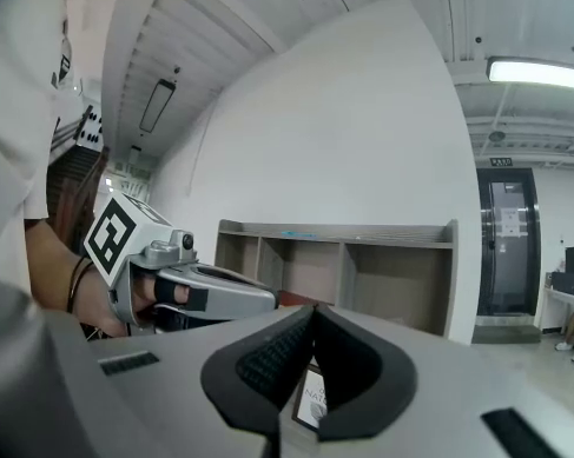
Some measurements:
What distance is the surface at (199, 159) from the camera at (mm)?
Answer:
Depth: 1625 mm.
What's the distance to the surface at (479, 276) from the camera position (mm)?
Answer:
Approximately 292 mm.
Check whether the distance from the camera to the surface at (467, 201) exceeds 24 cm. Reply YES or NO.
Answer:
YES
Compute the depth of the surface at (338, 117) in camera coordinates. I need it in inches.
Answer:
Depth: 25.6 in.
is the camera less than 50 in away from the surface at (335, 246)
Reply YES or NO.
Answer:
YES
